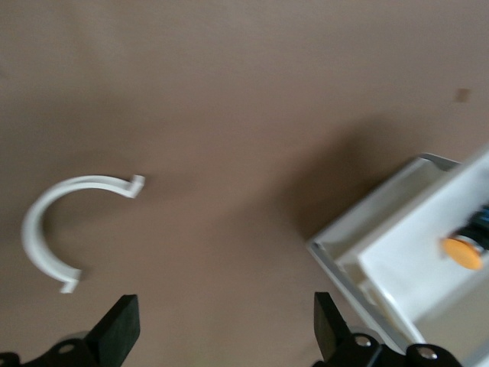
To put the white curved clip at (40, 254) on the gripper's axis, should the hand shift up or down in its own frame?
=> Down.
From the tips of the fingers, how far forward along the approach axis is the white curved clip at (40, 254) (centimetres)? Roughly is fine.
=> 22cm.
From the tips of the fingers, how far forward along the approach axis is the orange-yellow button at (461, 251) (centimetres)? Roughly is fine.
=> 23cm.
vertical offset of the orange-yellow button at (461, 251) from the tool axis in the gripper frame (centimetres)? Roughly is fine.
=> 5cm down.
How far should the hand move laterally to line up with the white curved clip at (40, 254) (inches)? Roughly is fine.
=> 10in to the left.
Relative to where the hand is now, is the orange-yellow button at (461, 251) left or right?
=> Right.
